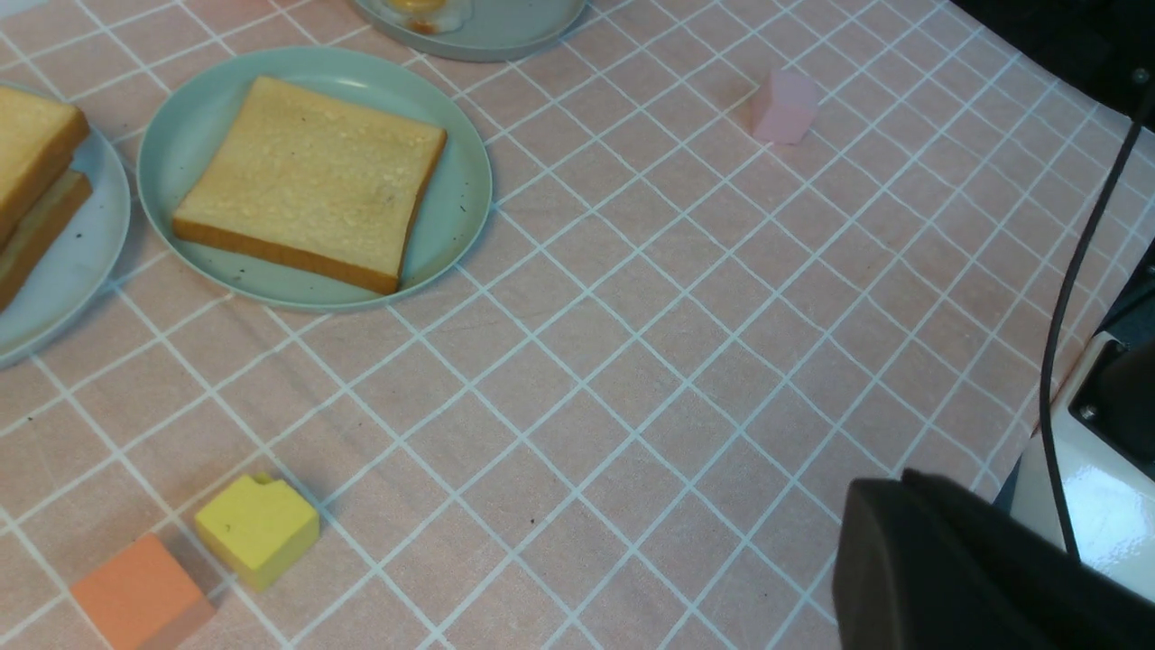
Query: What is the 3D position of the toast slice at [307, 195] relative to the camera, given as x, y, z in inches with axes x right, y down, z forward?
Result: -6.2, -3.1, 18.2
